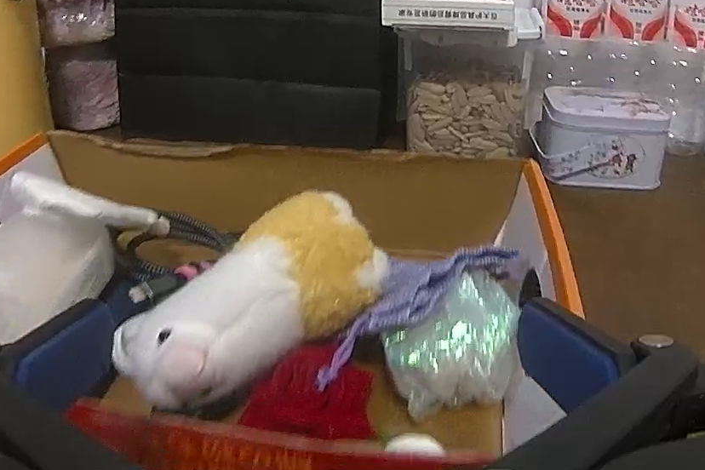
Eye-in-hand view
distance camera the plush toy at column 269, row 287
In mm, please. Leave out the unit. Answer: 253
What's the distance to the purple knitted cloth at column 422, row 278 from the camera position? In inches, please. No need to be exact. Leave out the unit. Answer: 10
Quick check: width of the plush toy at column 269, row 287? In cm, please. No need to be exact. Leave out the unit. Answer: 5
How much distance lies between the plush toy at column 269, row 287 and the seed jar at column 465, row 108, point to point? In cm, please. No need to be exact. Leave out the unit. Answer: 31
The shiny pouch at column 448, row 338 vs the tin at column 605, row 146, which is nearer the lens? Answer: shiny pouch
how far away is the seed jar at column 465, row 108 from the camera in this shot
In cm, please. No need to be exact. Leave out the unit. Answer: 51
